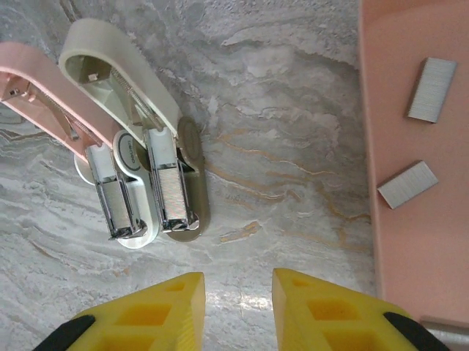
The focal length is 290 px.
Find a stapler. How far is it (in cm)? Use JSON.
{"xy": [100, 60], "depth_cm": 9.7}
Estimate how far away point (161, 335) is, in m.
0.057
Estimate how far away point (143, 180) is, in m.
0.160
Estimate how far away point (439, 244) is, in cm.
13.2
